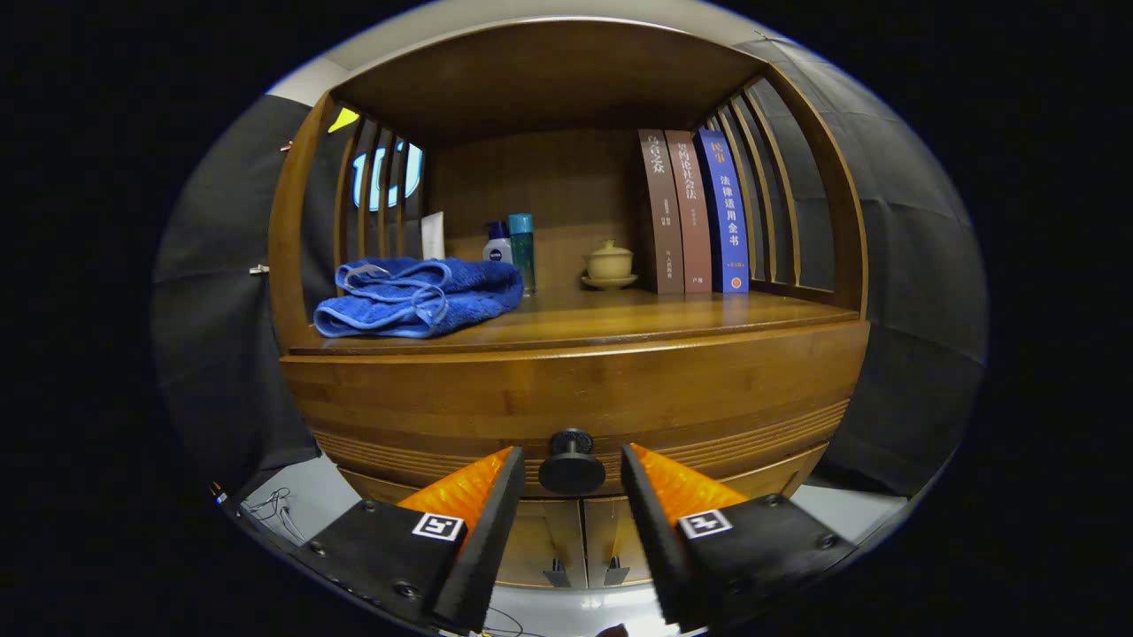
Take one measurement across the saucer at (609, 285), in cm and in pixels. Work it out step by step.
Actual size ≈ 7.0 cm
Opposite edges: (585, 283), (633, 281)
Size in the image = sqrt((633 - 585)^2 + (283 - 281)^2) = 48 px
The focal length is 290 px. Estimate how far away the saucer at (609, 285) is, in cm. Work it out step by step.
Distance = focal length * actual size / size in the image = 290 * 7.0 / 48 = 42.3 cm
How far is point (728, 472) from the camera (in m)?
0.174
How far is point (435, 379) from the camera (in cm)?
16.4
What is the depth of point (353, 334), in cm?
20.8
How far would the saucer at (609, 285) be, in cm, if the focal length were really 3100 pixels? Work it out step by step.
Distance = focal length * actual size / size in the image = 3100 * 7.0 / 48 = 452.1 cm
